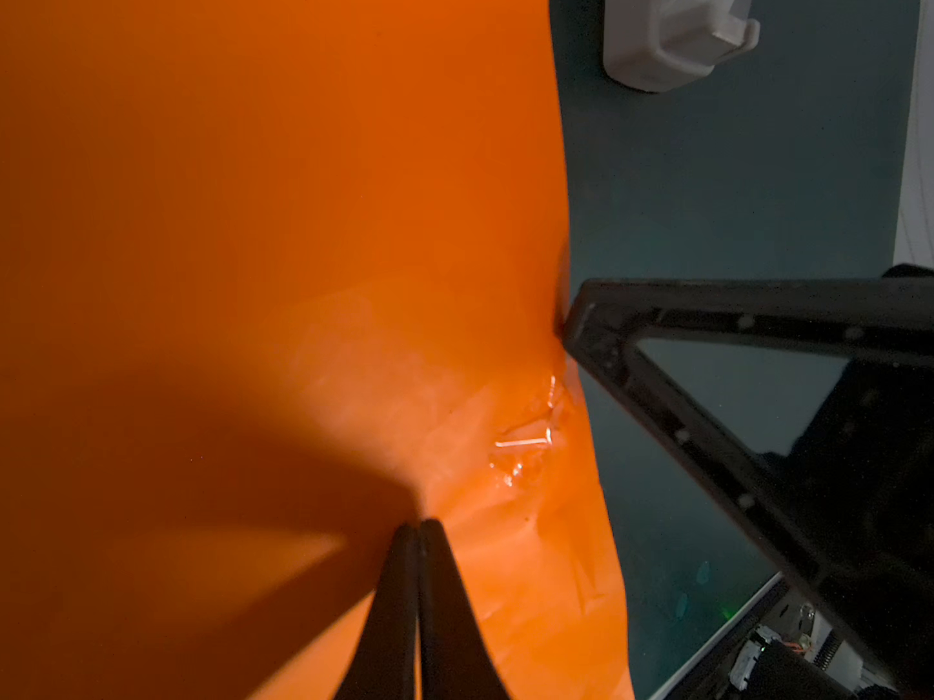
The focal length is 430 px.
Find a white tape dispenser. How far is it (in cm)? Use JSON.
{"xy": [676, 3], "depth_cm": 17.1}
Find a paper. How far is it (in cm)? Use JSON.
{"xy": [205, 200], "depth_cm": 6.2}
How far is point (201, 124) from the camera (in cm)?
6.0
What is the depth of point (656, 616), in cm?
29.0
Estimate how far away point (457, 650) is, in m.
0.062
